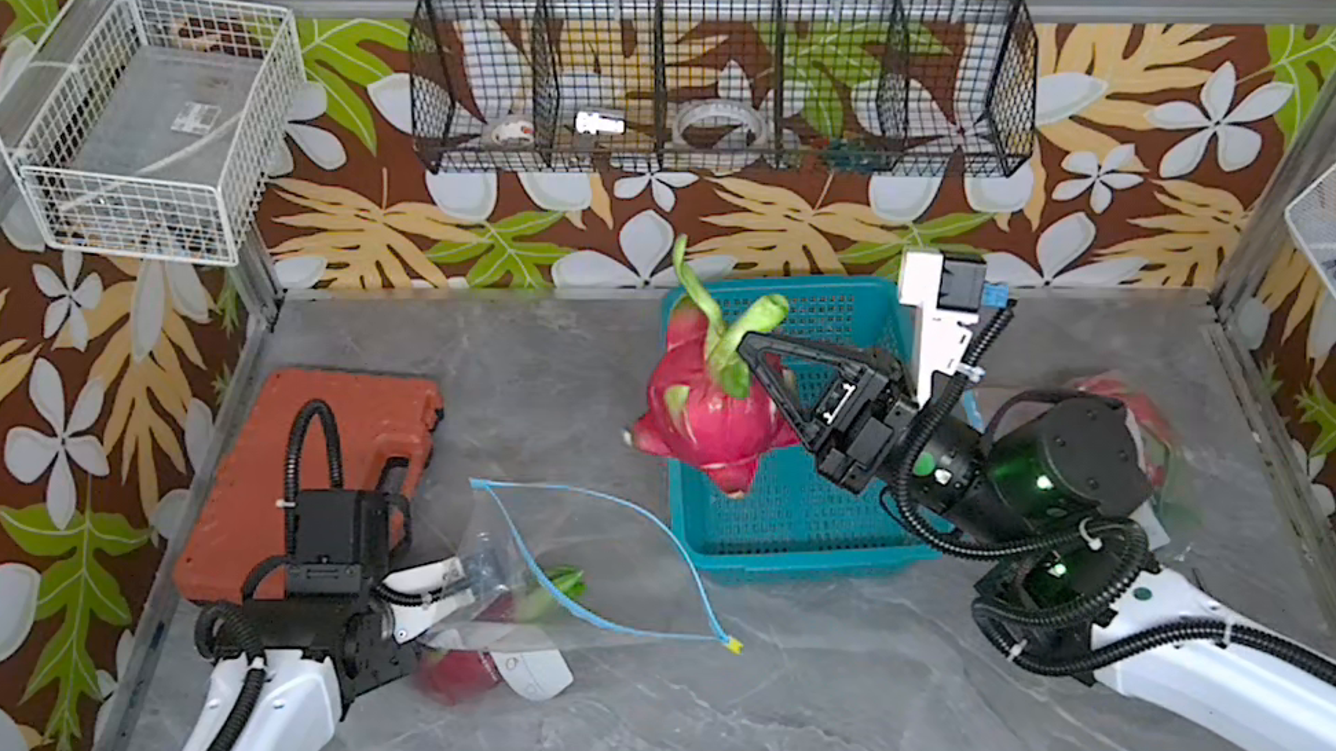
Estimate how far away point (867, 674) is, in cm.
92.6
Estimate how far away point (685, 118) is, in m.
0.989
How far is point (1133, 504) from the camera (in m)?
0.525
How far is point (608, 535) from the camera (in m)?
1.023
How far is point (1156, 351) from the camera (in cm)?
117.8
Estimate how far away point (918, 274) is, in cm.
57.3
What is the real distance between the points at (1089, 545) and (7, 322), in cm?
80.6
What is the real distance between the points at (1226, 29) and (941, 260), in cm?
63.4
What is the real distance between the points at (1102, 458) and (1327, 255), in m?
0.522
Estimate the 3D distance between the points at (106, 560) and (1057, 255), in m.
1.075
